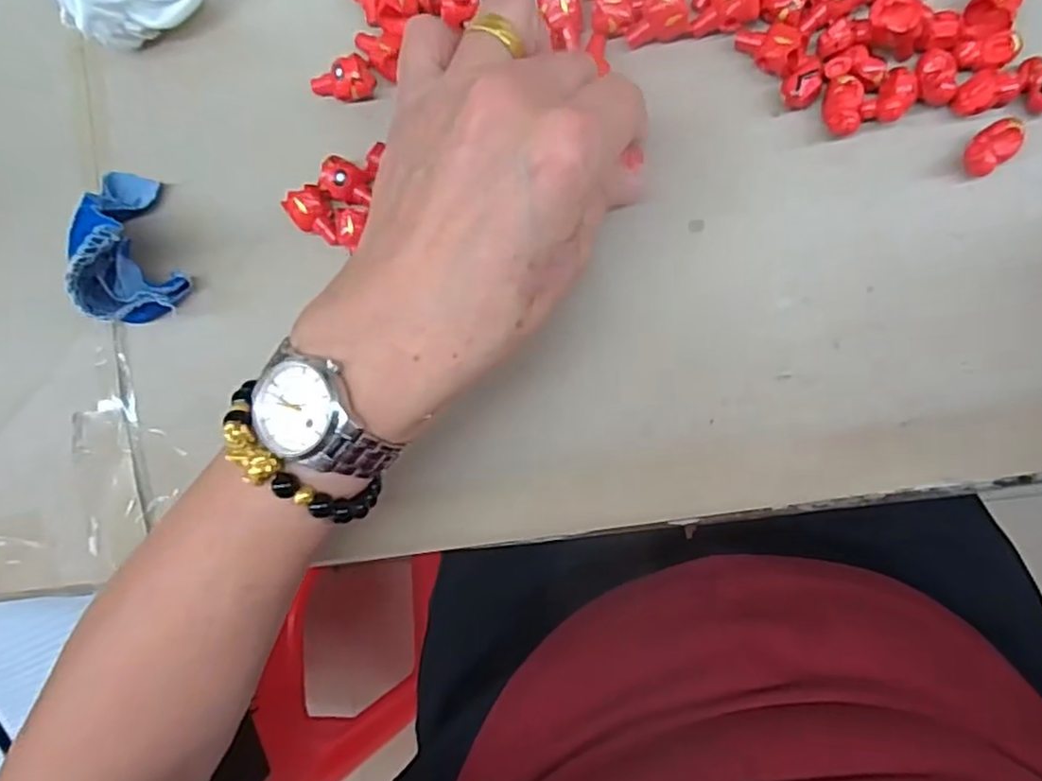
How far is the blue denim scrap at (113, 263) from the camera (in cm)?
27.6
